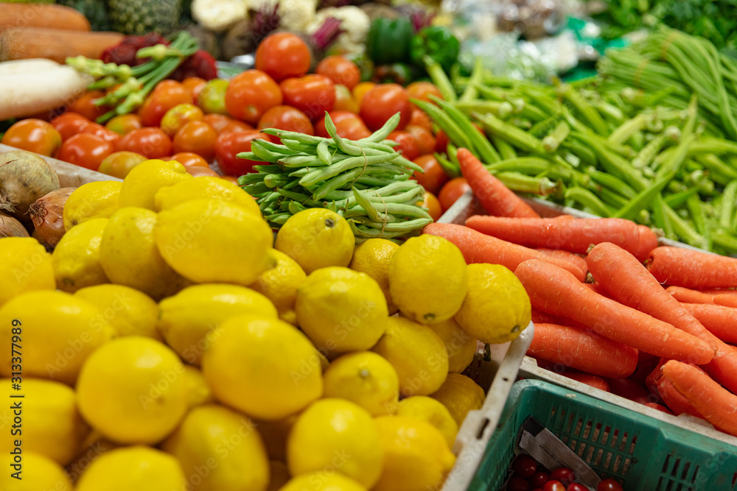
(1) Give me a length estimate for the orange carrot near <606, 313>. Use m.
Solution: 0.182m
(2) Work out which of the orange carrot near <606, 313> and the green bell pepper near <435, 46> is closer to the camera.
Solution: the orange carrot
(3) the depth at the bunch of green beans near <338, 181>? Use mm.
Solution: 595mm
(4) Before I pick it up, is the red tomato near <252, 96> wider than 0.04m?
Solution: yes
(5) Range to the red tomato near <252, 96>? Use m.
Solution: 0.816m
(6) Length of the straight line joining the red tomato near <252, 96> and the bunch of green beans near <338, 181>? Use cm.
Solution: 27.8cm
